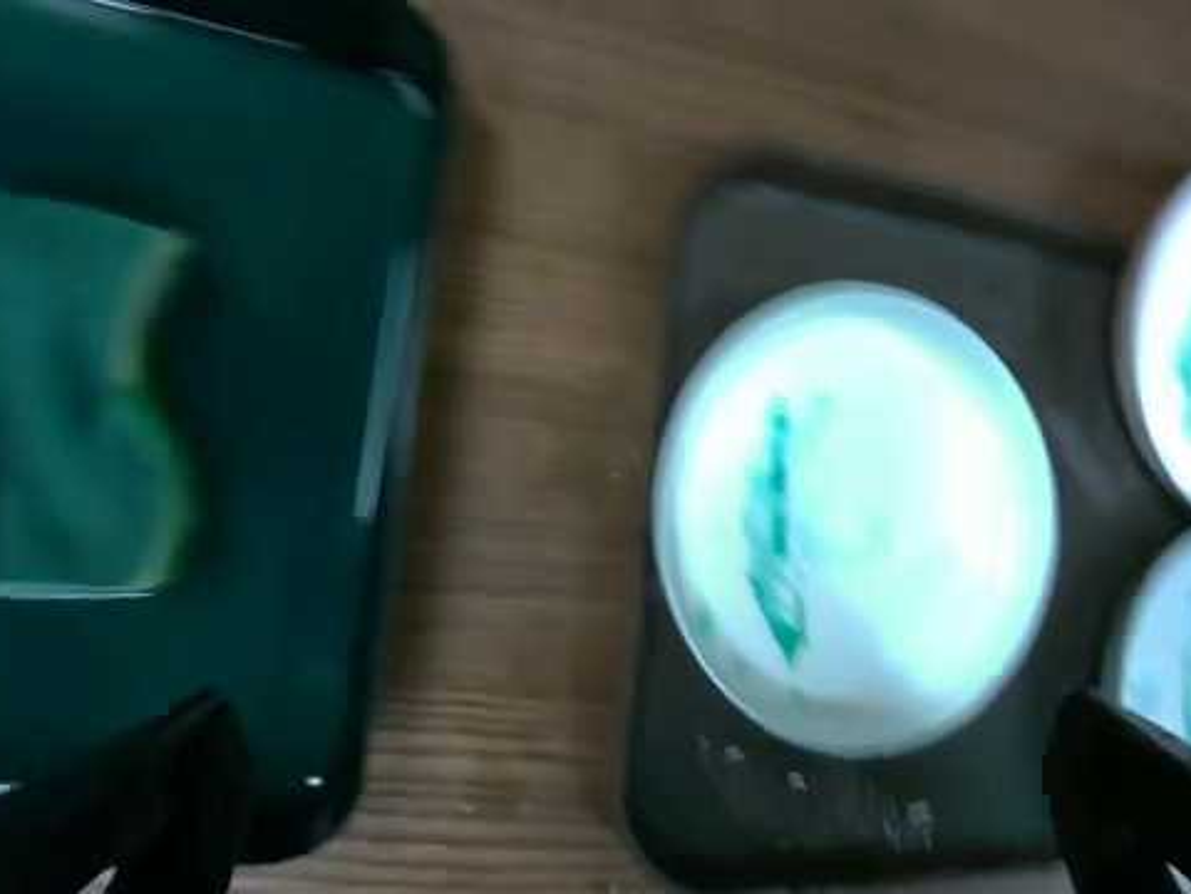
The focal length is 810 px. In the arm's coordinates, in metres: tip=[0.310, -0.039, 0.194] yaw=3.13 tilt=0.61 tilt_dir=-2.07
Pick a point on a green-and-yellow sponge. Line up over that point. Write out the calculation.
Green-and-yellow sponge: pixel (23, 408)
Going straight down, the gripper lands at: (464, 580)
Offset right in the image: about -0.137 m
Offset up in the image: about 0.055 m
Image right, in the arm's axes = (cos(yaw), sin(yaw)) = (cos(3.13), sin(3.13)) = (-1.000, 0.012)
Image up, in the arm's axes = (-sin(yaw), cos(yaw)) = (-0.012, -1.000)
Move = offset right * image right + offset up * image up = -0.137 * (-1.000, 0.012) + 0.055 * (-0.012, -1.000) = (0.136, -0.057) m
Target = tip + move = (0.310, -0.039) + (0.136, -0.057) = (0.446, -0.096) m
Length of the move = sqrt(0.136^2 + (-0.057)^2) = 0.147 m
Already lined up (within 0.02 m)? 0.147 >= 0.02, so no
